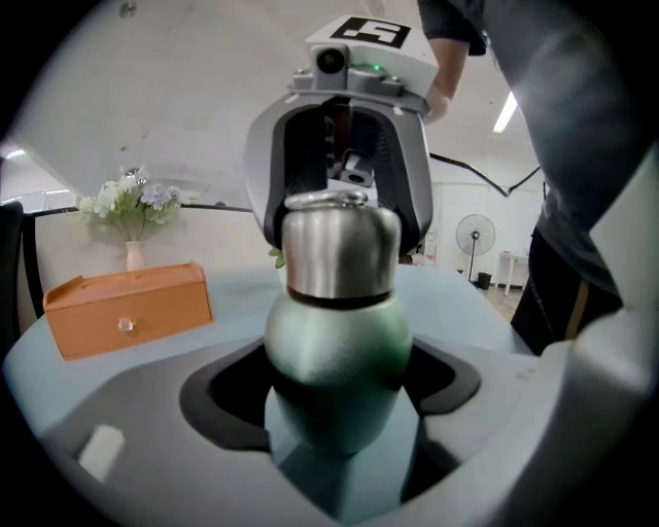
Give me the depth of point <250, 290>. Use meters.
0.352 meters
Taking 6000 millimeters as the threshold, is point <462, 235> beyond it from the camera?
no
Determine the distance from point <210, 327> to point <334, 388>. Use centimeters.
22.3 centimeters
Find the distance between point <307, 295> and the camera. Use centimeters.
7.1 centimeters
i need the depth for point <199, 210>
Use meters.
0.445 meters
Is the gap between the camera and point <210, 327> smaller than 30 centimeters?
yes
